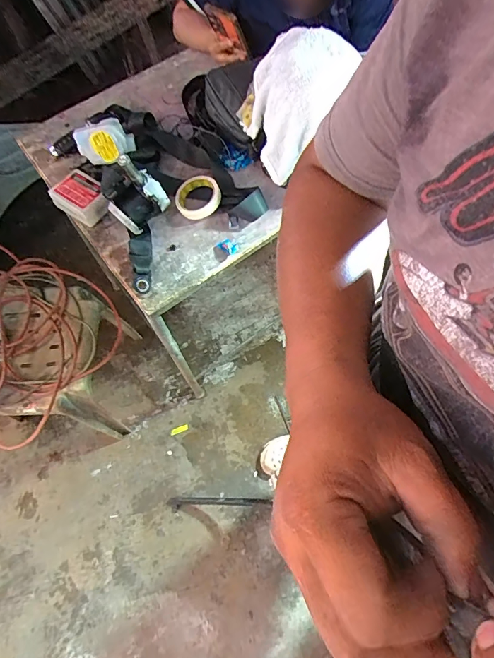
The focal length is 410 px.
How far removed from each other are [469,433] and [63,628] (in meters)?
1.427

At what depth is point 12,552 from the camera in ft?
4.139

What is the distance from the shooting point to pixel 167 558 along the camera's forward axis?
1.254m

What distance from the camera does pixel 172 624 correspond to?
119.0cm

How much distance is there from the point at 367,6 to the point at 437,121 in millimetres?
1169

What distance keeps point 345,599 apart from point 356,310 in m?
0.181

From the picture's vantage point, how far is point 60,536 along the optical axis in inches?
50.45

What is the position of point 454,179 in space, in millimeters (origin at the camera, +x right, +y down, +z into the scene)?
(102, -74, 201)

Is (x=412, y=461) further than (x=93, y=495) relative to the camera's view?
No

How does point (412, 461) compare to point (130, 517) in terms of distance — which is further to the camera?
point (130, 517)

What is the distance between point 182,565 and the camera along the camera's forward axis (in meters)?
1.249

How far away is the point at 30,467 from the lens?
134.9cm

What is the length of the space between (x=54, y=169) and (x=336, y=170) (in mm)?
785

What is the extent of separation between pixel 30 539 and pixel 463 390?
1466 millimetres

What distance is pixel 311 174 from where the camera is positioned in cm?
36.3

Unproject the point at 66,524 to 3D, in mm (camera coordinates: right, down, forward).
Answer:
(-574, 622, 1296)

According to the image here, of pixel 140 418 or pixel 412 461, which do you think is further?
pixel 140 418

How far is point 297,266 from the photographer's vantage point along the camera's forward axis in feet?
1.059

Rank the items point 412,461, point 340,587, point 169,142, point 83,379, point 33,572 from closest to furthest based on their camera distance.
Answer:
point 340,587 → point 412,461 → point 169,142 → point 83,379 → point 33,572

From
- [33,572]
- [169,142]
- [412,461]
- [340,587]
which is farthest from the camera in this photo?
[33,572]

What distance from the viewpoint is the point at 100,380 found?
1.444 meters

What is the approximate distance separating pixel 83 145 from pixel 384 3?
921 mm

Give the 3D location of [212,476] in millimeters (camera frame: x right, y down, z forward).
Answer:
(-112, 479, 1327)
